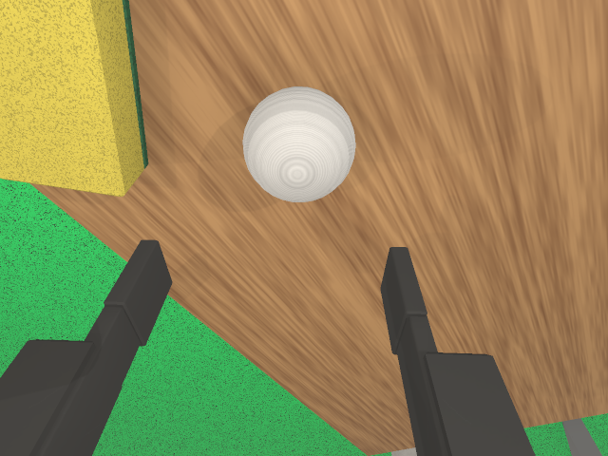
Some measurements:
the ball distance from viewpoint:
6 inches
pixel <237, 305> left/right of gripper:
left
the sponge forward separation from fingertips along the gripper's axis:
3 inches
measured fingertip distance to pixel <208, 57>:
5 inches
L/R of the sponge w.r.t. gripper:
left
